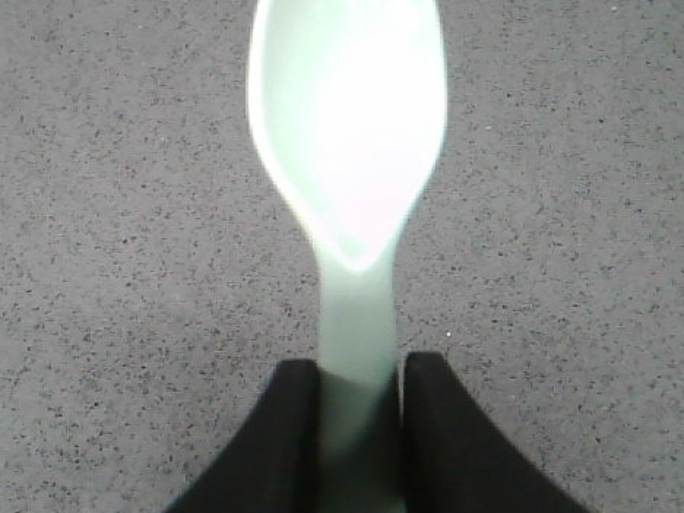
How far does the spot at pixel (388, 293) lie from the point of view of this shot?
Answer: Approximately 0.120 metres
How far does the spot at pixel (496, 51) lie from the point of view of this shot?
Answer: Approximately 0.504 metres
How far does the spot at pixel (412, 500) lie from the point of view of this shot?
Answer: Approximately 0.107 metres
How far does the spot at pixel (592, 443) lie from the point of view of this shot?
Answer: Approximately 0.406 metres
